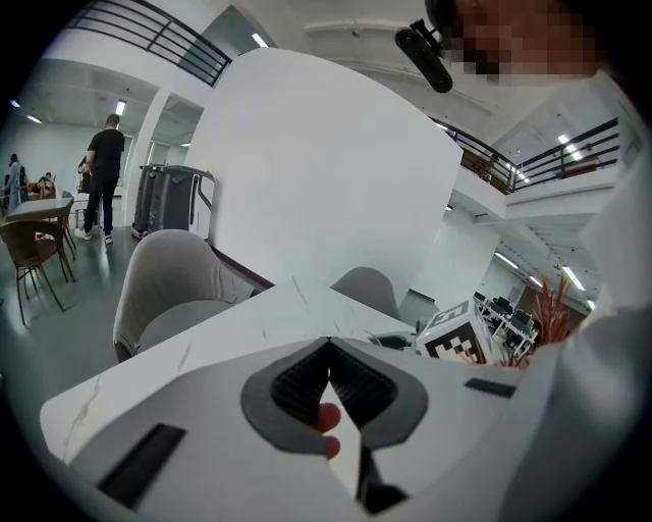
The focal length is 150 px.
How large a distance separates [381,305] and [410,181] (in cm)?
102.8

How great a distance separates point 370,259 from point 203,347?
1291 mm

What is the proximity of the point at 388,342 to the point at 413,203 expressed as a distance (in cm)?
125.0

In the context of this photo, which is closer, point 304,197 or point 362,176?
point 362,176

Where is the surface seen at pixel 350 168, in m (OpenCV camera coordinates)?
(0.211, -0.819, 1.229)

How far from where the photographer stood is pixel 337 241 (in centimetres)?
139.0

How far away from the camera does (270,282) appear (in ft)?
5.675

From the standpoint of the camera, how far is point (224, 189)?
5.579ft

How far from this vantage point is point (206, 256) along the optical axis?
49.4 cm

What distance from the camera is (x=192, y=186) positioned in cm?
126.1

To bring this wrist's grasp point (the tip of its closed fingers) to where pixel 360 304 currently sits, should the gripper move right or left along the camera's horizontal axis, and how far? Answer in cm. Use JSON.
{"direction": "right", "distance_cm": 11.1}

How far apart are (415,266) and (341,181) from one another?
3.219 ft

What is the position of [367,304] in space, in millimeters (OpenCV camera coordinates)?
(218, 234, 803)

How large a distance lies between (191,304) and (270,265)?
4.031 ft

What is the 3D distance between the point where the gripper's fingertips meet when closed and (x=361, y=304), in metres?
0.447

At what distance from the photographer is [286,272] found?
1642 millimetres

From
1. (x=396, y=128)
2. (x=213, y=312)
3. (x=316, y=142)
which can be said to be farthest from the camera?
(x=316, y=142)

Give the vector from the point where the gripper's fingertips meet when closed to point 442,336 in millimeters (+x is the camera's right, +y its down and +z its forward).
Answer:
(108, 23, 14)

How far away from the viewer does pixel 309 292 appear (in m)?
0.484

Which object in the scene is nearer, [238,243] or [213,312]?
[213,312]

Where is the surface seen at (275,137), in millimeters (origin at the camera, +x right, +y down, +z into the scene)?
(-570, -1381, 1386)

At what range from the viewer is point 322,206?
1376 mm

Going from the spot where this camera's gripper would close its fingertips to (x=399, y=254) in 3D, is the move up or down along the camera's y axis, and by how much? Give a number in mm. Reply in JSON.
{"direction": "up", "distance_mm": 113}

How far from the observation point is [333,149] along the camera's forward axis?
1.242 meters

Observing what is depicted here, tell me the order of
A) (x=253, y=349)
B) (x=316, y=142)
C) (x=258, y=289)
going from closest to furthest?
(x=253, y=349)
(x=316, y=142)
(x=258, y=289)

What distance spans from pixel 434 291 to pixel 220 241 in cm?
468.0

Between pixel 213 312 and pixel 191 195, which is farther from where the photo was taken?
pixel 191 195
